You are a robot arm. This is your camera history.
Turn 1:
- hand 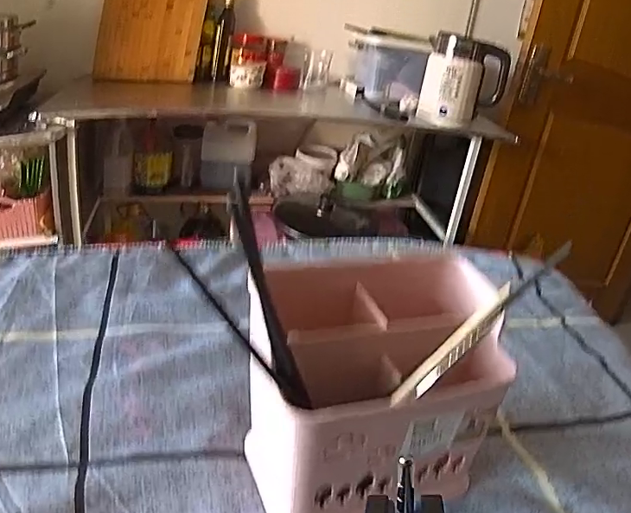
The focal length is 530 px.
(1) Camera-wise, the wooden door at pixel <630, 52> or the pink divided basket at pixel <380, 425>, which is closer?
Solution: The pink divided basket.
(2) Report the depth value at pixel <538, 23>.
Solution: 1.29 m.
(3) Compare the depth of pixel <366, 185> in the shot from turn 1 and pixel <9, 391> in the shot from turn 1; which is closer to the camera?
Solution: Pixel <9, 391> in the shot from turn 1.
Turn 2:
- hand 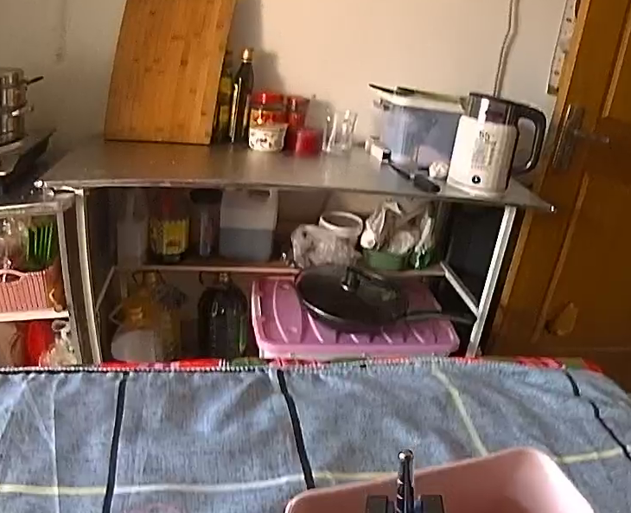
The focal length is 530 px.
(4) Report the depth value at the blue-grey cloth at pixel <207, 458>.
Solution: 0.41 m.
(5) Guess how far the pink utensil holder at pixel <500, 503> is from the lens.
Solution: 0.26 m.
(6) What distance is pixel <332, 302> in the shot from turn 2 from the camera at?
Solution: 1.34 m.
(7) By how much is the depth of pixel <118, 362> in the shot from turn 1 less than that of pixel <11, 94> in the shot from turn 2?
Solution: 0.69 m.
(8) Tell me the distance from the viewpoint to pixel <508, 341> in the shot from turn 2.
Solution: 1.55 m.
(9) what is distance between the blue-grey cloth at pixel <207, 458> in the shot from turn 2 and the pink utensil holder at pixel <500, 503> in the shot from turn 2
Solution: 0.25 m.
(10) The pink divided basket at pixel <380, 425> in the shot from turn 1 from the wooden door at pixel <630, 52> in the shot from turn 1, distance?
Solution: 1.59 m.
